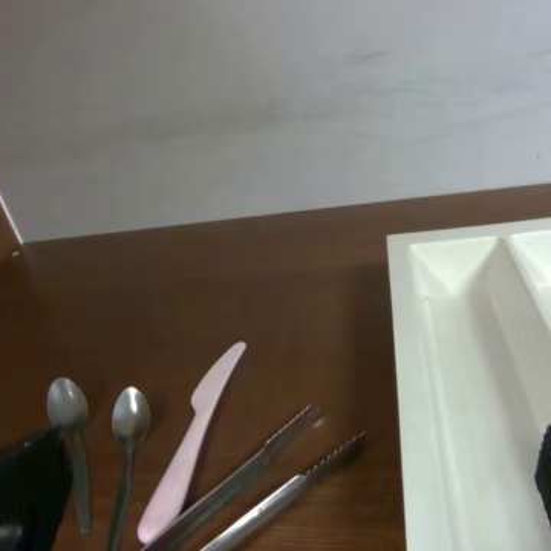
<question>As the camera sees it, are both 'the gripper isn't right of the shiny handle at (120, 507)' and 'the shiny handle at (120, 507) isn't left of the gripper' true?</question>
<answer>no</answer>
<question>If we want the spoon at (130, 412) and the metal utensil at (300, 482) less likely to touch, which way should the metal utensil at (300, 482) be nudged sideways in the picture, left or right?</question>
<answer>right</answer>
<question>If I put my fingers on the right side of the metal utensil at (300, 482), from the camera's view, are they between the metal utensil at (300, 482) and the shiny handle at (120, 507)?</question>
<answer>no</answer>
